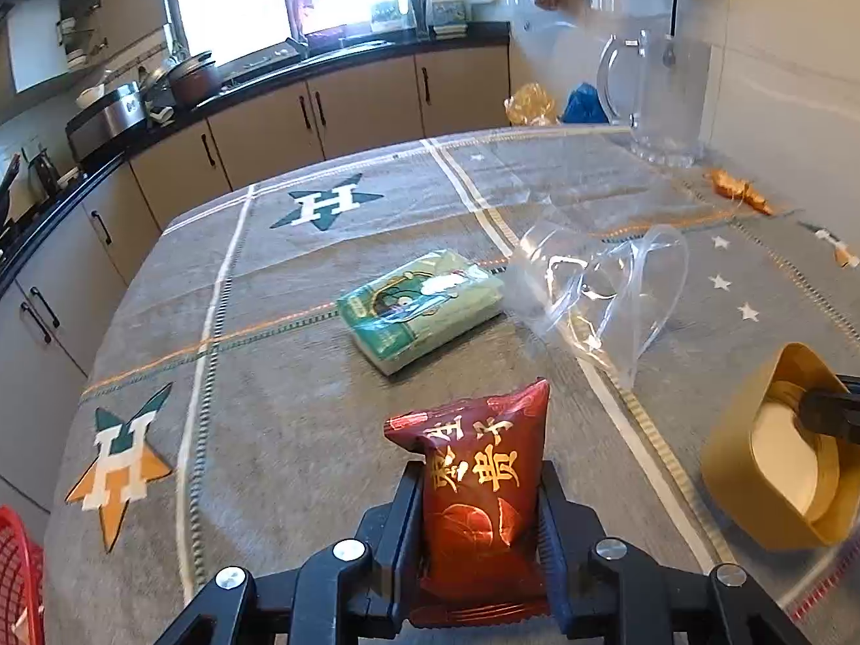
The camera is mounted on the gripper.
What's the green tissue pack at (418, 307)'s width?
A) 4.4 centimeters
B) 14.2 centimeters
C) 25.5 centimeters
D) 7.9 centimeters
D
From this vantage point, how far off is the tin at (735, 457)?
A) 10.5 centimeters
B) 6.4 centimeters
A
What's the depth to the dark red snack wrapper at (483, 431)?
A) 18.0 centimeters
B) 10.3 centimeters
B
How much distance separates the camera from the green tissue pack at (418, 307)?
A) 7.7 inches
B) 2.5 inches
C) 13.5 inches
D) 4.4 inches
A
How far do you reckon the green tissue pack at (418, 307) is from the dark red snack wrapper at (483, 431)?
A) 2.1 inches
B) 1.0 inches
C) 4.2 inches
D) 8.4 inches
C
